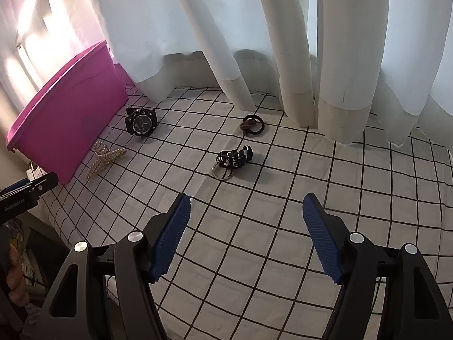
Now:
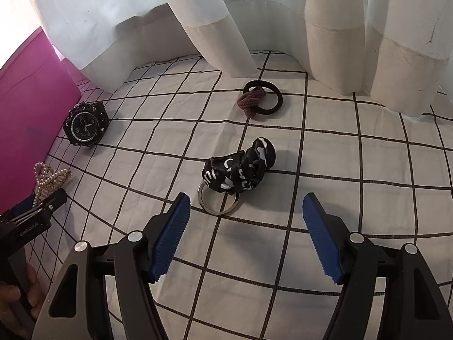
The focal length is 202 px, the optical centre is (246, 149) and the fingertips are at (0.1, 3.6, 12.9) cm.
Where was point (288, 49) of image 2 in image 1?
[277, 94]
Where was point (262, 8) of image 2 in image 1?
[263, 66]
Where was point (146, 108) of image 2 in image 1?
[185, 120]
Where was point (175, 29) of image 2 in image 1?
[206, 69]
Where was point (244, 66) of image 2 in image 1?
[247, 104]
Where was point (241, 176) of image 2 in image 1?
[233, 159]
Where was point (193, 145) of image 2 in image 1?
[213, 146]
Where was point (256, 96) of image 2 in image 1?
[249, 124]
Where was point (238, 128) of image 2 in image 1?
[237, 140]
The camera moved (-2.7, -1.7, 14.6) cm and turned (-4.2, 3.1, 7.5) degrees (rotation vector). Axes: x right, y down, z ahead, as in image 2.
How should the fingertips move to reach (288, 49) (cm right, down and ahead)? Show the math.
Match in image 1: (277, 94)
Lens distortion: too large to triangulate
Depth ~ 21.0 cm
Right of the camera ~ 4.8 cm
Down from the camera ~ -11.7 cm
From the fingertips = (right, down, depth) - fingertips = (4.8, -11.7, 21.0) - (0.1, 3.6, 12.9) = (4.7, -15.3, 8.1) cm
Between the fingers? no
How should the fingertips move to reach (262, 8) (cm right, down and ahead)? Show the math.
Match in image 1: (263, 66)
Lens distortion: too large to triangulate
Depth ~ 18.6 cm
Right of the camera ~ 1.9 cm
Down from the camera ~ -15.9 cm
From the fingertips = (right, down, depth) - fingertips = (1.9, -15.9, 18.6) - (0.1, 3.6, 12.9) = (1.8, -19.5, 5.7) cm
Between the fingers? no
